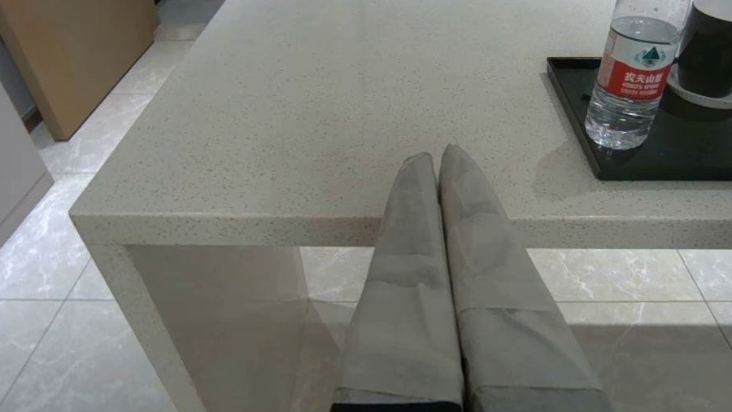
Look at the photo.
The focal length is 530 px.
The distance from the surface at (705, 229) to the surface at (38, 88) is 7.4 ft.
Seen from the camera, the surface at (38, 88) lies at a depth of 6.8 ft.
Looking through the camera, the surface at (555, 273) is about 5.0 ft away.
